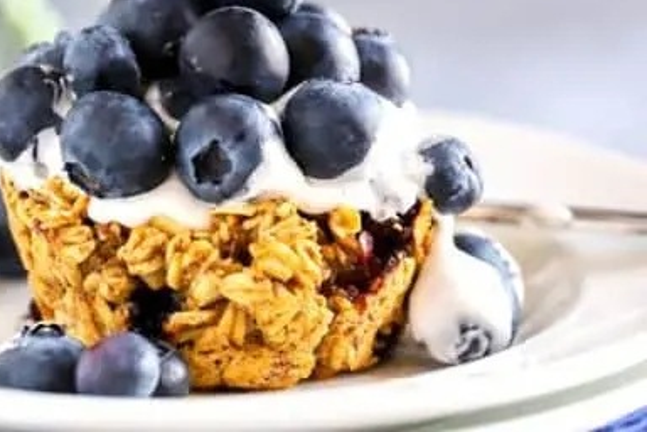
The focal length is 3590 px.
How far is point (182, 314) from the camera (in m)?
0.539
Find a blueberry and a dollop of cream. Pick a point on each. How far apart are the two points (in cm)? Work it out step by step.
Blueberry: pixel (115, 145), depth ≈ 53.2 cm
Dollop of cream: pixel (459, 302), depth ≈ 55.3 cm
Gap across the image ≈ 5.8 cm
Depth gap = 55.3 − 53.2 = 2.1 cm
Total distance = √(gap across the image² + depth gap²) = √(5.8² + 2.1²) = 6.2 cm
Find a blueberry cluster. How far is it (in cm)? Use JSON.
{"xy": [204, 81], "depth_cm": 53.9}
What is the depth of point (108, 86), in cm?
54.2
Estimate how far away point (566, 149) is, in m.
0.630
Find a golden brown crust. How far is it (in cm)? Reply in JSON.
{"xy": [224, 284], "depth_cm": 53.7}
